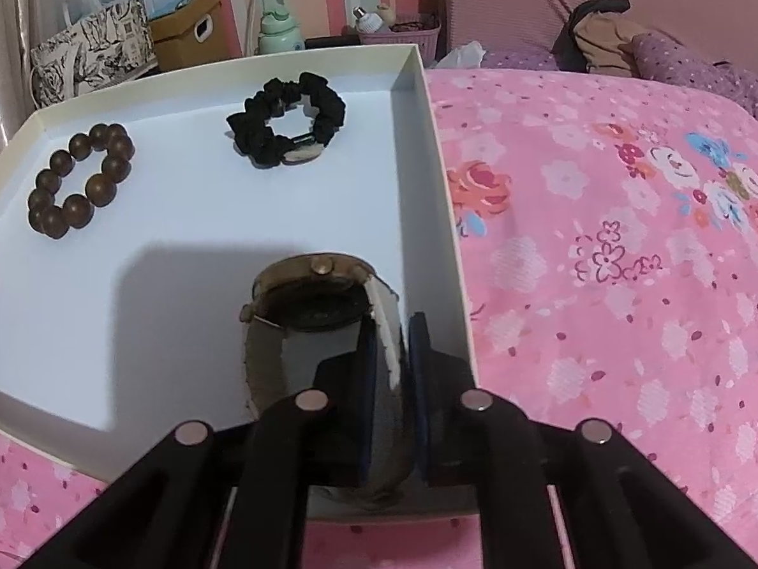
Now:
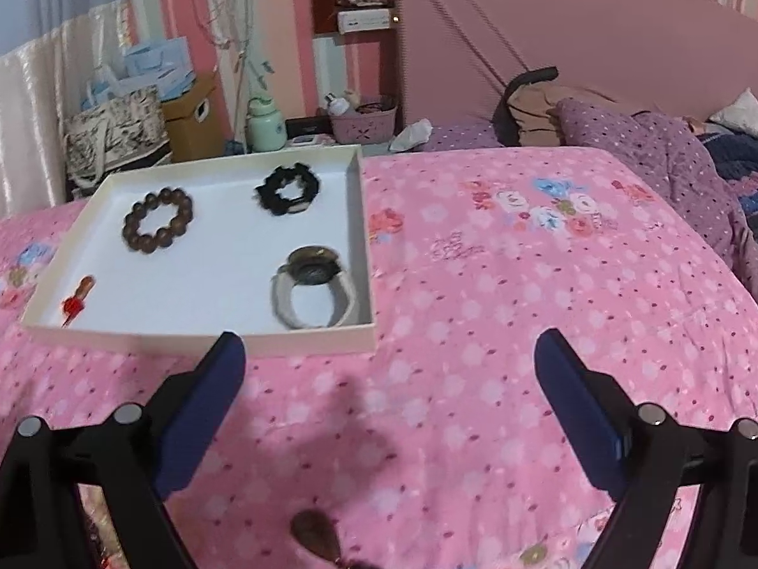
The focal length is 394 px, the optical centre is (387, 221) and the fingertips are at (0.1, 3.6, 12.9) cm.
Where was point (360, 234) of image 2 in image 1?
[428, 215]
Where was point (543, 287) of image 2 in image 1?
[749, 344]
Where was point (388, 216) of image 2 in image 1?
[477, 179]
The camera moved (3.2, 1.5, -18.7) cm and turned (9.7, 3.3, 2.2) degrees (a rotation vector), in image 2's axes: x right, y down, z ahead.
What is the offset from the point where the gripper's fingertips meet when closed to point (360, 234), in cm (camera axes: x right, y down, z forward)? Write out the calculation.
Match in image 1: (428, 215)
Lens distortion: small
Without the rotation = (428, 215) rotated by (-9.7, -3.3, -2.2) degrees = (406, 281)
Disparity in y = 281 - 234 = 47 px
Pixels from centre = 281 - 221 = 60 px
Depth = (focal length · move down - pixels from centre · move ahead) / disparity = (394 · 1.5 - 60 · (-18.7)) / 47 = (591 - (-1122)) / 47 = 1713 / 47 = 36.4 cm
Right of the camera = (x - centre x) · depth / focal length = (360 - 387) · 36.4 / 394 = -2.5 cm
Down from the camera = (y - centre y) · depth / focal length = (234 - 221) · 36.4 / 394 = 1.2 cm
From the fingertips = (right, down, depth) - fingertips = (-2.5, 1.2, 36.4) - (0.1, 3.6, 12.9) = (-2.6, -2.4, 23.5) cm
If I closed now, would that point be between the fingertips? no
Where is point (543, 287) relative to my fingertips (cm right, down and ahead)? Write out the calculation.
Match in image 1: (749, 344)
Lens distortion: too large to triangulate
Estimated depth ≈ 30.2 cm
Right of the camera ≈ 12.8 cm
Down from the camera ≈ 5.4 cm
From the fingertips = (right, down, depth) - fingertips = (12.8, 5.4, 30.2) - (0.1, 3.6, 12.9) = (12.7, 1.8, 17.3) cm
If I closed now, would that point be between the fingertips? no
